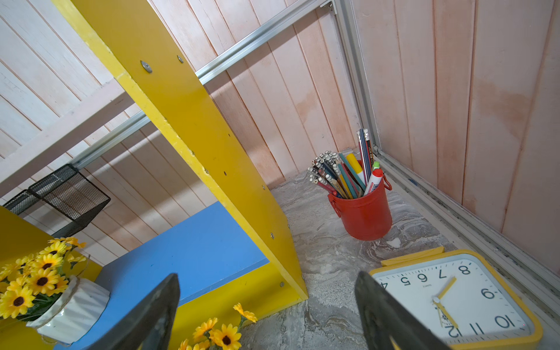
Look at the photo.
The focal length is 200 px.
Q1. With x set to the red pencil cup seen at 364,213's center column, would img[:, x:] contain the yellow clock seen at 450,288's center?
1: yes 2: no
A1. 1

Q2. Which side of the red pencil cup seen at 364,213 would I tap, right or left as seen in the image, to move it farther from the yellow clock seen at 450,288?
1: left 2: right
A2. 2

